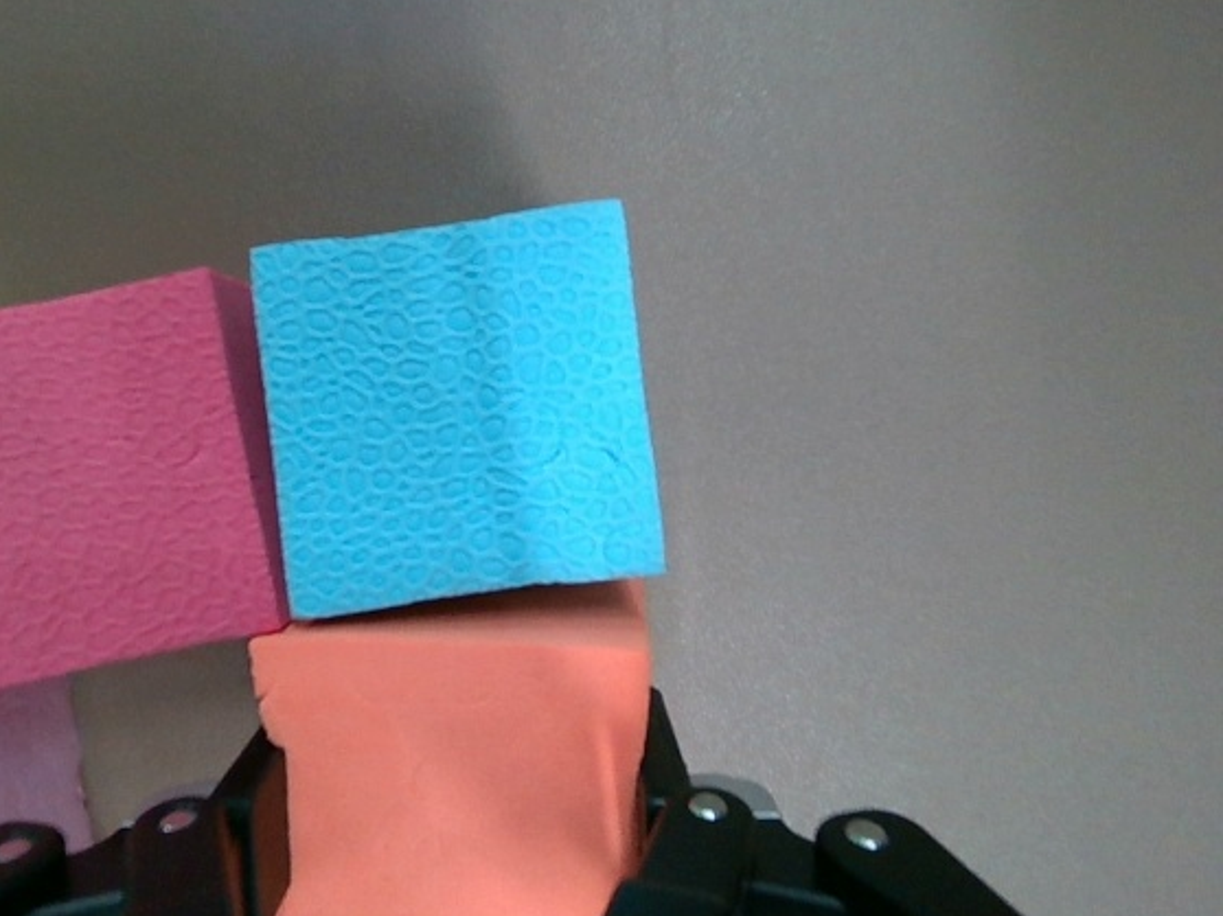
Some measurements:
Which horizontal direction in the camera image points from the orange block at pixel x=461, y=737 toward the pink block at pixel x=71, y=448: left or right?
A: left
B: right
A: left

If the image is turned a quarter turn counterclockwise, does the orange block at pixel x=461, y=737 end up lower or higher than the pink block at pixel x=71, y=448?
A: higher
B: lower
A: higher

